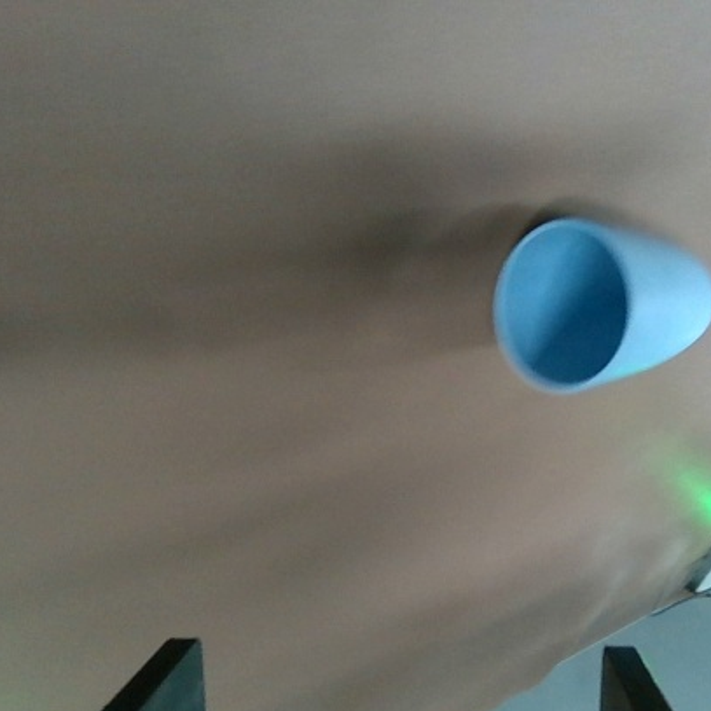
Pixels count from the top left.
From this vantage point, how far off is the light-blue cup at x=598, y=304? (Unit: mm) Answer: Depth: 346mm.
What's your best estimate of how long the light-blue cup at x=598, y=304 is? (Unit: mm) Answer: It's about 112mm long.
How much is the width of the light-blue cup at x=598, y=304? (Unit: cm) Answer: Best guess: 7.9cm.
